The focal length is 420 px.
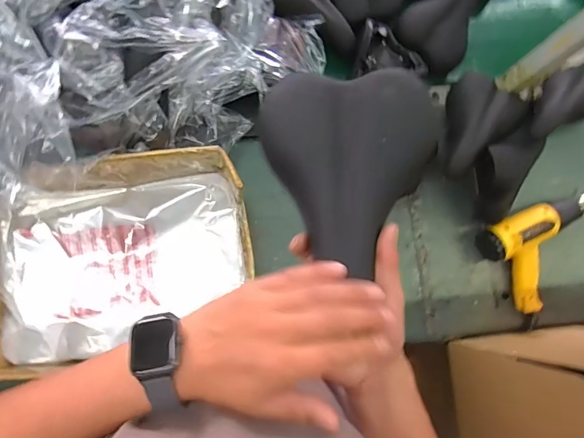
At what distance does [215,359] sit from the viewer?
12.03 inches

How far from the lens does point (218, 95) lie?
0.770 meters

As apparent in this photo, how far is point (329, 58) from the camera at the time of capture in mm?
872

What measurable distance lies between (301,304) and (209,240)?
48.5cm

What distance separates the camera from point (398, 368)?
390mm

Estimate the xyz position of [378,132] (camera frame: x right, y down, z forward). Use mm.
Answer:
(74, -74, 369)

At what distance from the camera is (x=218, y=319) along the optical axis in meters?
0.319

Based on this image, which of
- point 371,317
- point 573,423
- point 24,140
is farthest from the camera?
point 573,423

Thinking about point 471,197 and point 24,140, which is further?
point 471,197

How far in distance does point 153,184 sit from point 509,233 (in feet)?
2.273

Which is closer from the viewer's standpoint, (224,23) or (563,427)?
(563,427)

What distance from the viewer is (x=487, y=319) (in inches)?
34.59

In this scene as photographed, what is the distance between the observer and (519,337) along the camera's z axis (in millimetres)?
827

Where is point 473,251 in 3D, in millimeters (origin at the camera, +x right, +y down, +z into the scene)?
(379, 70, 883)

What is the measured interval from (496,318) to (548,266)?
0.797 ft

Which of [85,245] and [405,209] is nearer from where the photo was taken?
[85,245]

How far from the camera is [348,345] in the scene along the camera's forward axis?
30.5 centimetres

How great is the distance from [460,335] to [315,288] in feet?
2.216

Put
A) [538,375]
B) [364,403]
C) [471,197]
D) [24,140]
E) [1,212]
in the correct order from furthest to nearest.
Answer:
[471,197] > [1,212] > [538,375] > [24,140] > [364,403]

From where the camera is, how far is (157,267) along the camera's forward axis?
2.478 feet

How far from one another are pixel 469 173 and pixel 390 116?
21.53 inches

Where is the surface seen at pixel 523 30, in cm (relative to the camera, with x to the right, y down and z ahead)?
(57.0, -46.2, 107.9)

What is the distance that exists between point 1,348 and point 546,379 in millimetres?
836
